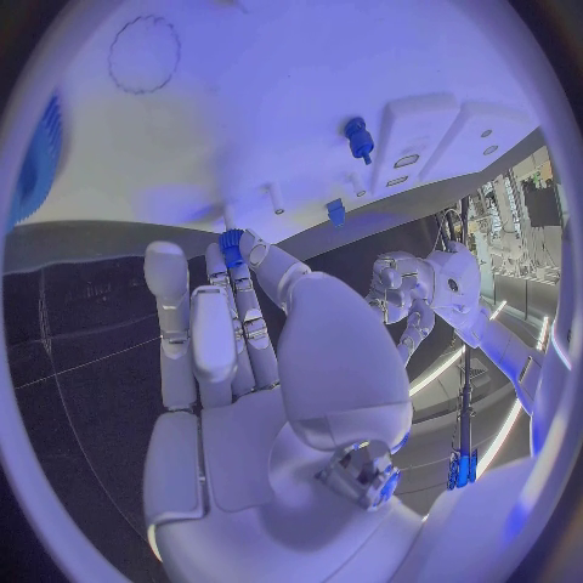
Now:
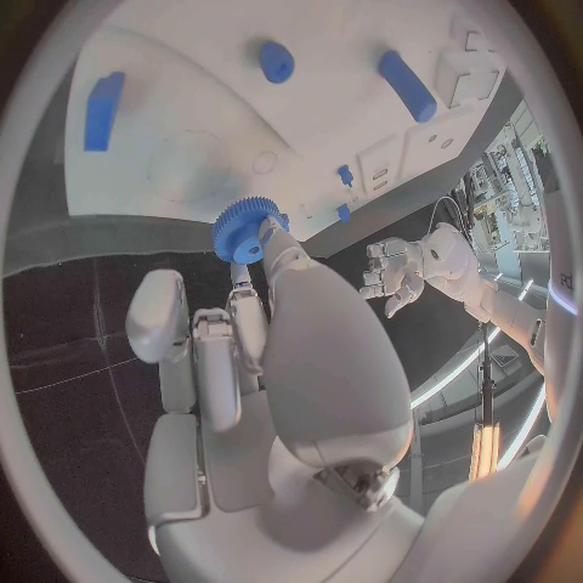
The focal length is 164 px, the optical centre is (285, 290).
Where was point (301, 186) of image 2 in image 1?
[267, 148]
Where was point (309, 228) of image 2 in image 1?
[284, 228]
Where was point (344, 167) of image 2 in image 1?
[360, 121]
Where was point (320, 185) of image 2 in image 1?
[306, 153]
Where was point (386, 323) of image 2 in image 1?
hidden
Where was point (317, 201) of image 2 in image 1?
[299, 185]
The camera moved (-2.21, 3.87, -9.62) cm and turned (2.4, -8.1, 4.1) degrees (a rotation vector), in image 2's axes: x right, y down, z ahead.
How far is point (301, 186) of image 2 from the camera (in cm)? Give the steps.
In image 1: (267, 148)
Lens distortion: too large to triangulate
Estimated depth: about 17.8 cm
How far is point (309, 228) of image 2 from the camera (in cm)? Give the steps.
In image 1: (284, 228)
Lens distortion: too large to triangulate
Estimated depth: about 32.3 cm
